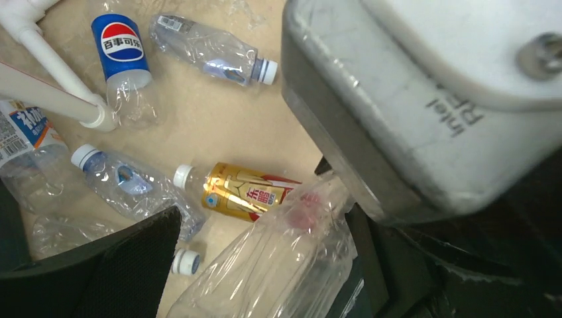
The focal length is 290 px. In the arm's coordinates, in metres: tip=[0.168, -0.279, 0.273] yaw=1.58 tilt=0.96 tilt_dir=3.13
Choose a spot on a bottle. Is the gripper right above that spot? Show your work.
Bottle: pixel (203, 46)
Spot straight below the gripper: (272, 200)
Offset right in the image ≈ -0.093 m
Offset up in the image ≈ 0.203 m
Image right, in the arm's axes = (cos(yaw), sin(yaw)) = (cos(1.58), sin(1.58)) = (-0.009, 1.000)
Image up, in the arm's axes = (-sin(yaw), cos(yaw)) = (-1.000, -0.009)
Move = offset right × image right + offset up × image up = -0.093 × (-0.009, 1.000) + 0.203 × (-1.000, -0.009) = (-0.202, -0.095) m
Target = tip + move = (0.168, -0.279) + (-0.202, -0.095) = (-0.034, -0.374) m
Length of the move = √((-0.202)² + (-0.095)²) = 0.223 m
Lined up (within 0.02 m)? 0.223 ≥ 0.02, so no
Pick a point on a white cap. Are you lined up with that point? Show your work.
White cap: pixel (186, 258)
Spot straight below the gripper: (272, 200)
Offset right in the image ≈ -0.108 m
Offset up in the image ≈ -0.073 m
Image right, in the arm's axes = (cos(yaw), sin(yaw)) = (cos(1.58), sin(1.58)) = (-0.009, 1.000)
Image up, in the arm's axes = (-sin(yaw), cos(yaw)) = (-1.000, -0.009)
Move = offset right × image right + offset up × image up = -0.108 × (-0.009, 1.000) + (-0.073) × (-1.000, -0.009) = (0.074, -0.107) m
Target = tip + move = (0.168, -0.279) + (0.074, -0.107) = (0.242, -0.386) m
Length of the move = √(0.074² + (-0.107)²) = 0.130 m
Lined up (within 0.02 m)? 0.130 ≥ 0.02, so no
